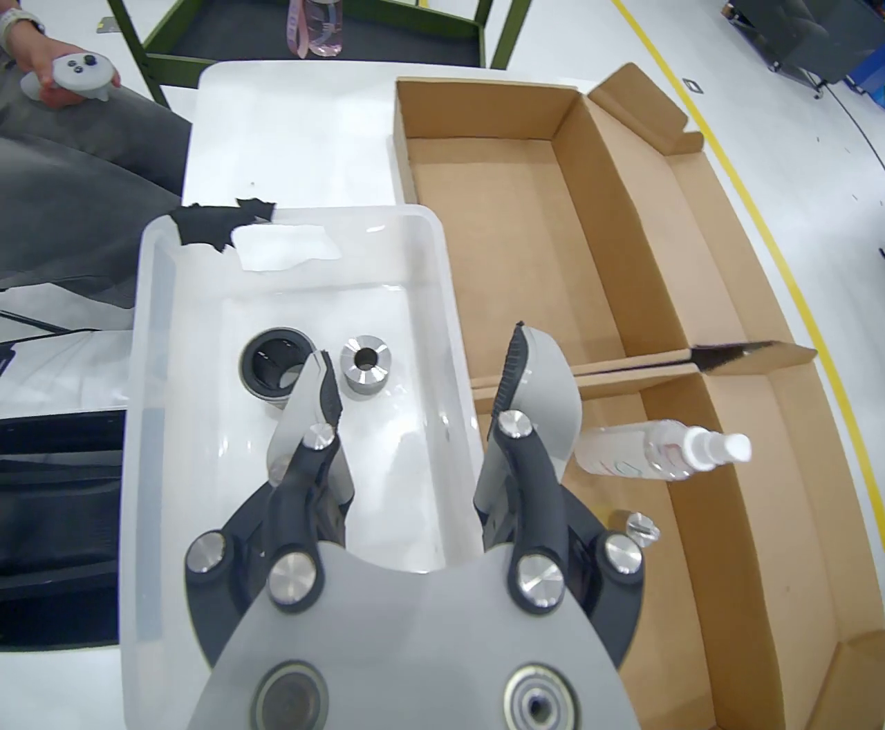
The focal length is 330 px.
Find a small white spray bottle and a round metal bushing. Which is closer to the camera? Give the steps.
Small white spray bottle: at (648, 449), depth ≈ 21.4 cm
Round metal bushing: at (366, 366), depth ≈ 26.2 cm
Compare the depths: 21.4 < 26.2
Closer to the camera: small white spray bottle
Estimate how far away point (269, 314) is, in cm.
29.9
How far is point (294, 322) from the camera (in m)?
0.300
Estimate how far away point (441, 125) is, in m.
0.373
